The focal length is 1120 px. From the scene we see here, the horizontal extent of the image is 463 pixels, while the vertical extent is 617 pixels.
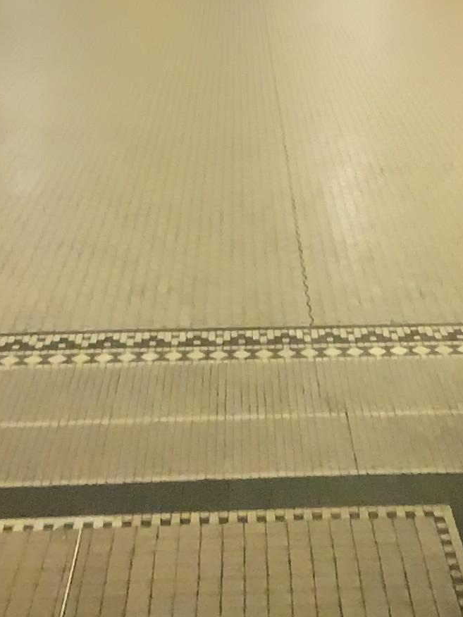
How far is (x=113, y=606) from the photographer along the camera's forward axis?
2.17 meters

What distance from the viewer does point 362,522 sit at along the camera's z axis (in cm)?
239

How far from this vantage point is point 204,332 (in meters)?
3.26

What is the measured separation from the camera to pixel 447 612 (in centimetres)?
212

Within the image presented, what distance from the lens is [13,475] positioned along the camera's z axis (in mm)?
2583

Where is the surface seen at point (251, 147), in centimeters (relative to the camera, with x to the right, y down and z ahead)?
(9, -70, 485)

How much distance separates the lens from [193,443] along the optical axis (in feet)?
8.87

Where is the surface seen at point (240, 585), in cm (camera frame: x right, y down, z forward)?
(2, 52, 222)

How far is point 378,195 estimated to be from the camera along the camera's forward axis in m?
4.28

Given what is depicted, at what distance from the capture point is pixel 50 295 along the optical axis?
11.5 feet

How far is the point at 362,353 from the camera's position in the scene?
3.10 metres
